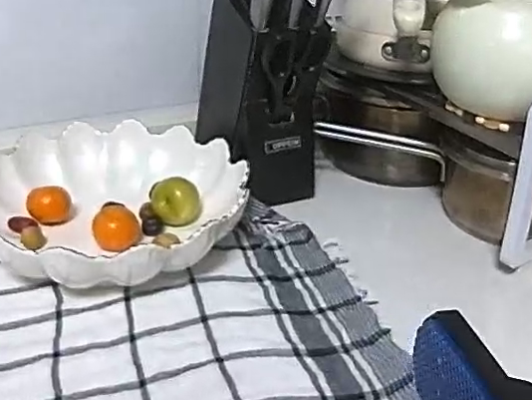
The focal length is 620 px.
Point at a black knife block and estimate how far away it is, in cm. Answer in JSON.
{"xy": [259, 81], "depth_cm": 61.6}
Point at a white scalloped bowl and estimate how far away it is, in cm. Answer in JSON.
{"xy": [126, 162], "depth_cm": 69.9}
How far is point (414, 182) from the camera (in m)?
0.70
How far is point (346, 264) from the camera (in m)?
0.56
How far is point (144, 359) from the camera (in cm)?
44.3
